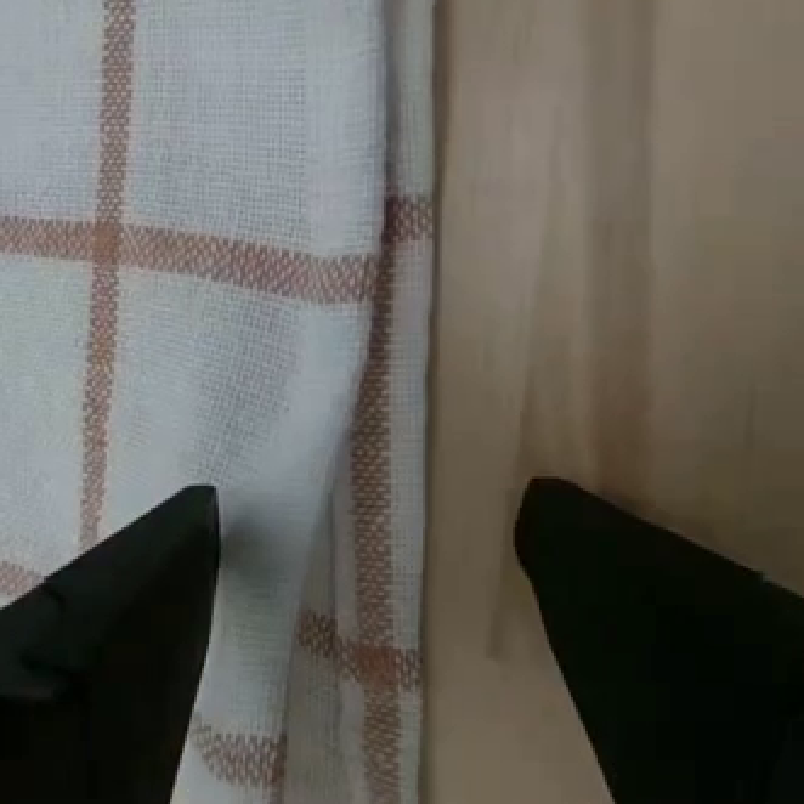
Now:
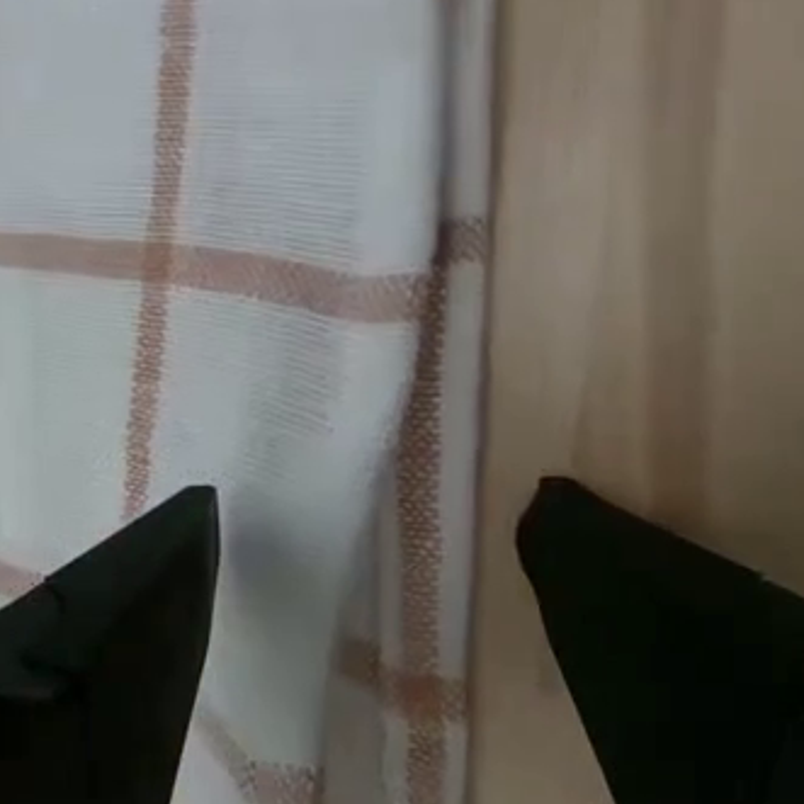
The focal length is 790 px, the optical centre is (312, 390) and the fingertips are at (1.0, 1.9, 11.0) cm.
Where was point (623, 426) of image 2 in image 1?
[566, 408]
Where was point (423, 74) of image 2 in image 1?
[368, 49]
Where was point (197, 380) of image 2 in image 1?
[152, 361]
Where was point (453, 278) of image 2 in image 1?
[400, 256]
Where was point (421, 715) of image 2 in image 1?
[377, 684]
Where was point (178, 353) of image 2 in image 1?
[132, 334]
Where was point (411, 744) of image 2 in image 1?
[367, 712]
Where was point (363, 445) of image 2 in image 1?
[320, 426]
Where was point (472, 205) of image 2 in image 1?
[417, 183]
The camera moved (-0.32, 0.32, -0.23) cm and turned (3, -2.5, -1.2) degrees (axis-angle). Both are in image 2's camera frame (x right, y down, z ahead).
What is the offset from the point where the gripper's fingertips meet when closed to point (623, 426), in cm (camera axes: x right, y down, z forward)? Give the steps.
Same point in image 1: (566, 408)
Lens distortion: small
Without the rotation = (566, 408) rotated by (-3, 2.5, 1.2) degrees = (604, 456)
Disparity in y = 456 - 426 = 30 px
Pixels from centre = 456 - 390 = 66 px
Depth = (focal length × move down - pixels from centre × move ahead) / disparity = (790 × 0.32 - 66 × (-0.23)) / 30 = (252.8 - (-15.18)) / 30 = 267.98 / 30 = 8.9 cm
Right of the camera = (x - centre x) × depth / focal length = (623 - 312) × 8.9 / 790 = 3.5 cm
Down from the camera = (y - centre y) × depth / focal length = (426 - 390) × 8.9 / 790 = 0.4 cm
Offset = (right, down, depth) - fingertips = (3.5, 0.4, 8.9) - (1.0, 1.9, 11.0) = (2.5, -1.5, -2.1) cm
Would closing now pinch that exact spot? no
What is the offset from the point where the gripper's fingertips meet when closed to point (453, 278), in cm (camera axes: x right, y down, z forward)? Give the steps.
Same point in image 1: (400, 256)
Lens distortion: small
Without the rotation = (400, 256) rotated by (-3, 2.5, 1.2) degrees = (437, 300)
Disparity in y = 300 - 278 = 22 px
Pixels from centre = 300 - 390 = -90 px
Depth = (focal length × move down - pixels from centre × move ahead) / disparity = (790 × 0.32 - (-90) × (-0.23)) / 22 = (252.8 - 20.7) / 22 = 232.1 / 22 = 10.5 cm
Right of the camera = (x - centre x) × depth / focal length = (453 - 312) × 10.5 / 790 = 1.9 cm
Down from the camera = (y - centre y) × depth / focal length = (278 - 390) × 10.5 / 790 = -1.5 cm
Offset = (right, down, depth) - fingertips = (1.9, -1.5, 10.5) - (1.0, 1.9, 11.0) = (0.9, -3.4, -0.5) cm
Would closing now pinch that exact spot? no
